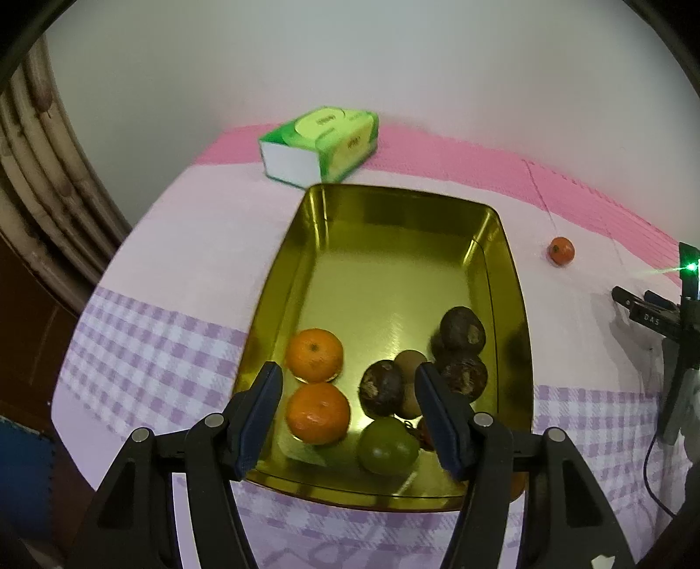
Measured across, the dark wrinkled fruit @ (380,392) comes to 2.8 cm.
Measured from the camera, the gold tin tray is 23.8 cm away.
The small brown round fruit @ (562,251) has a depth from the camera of 22.6 cm.
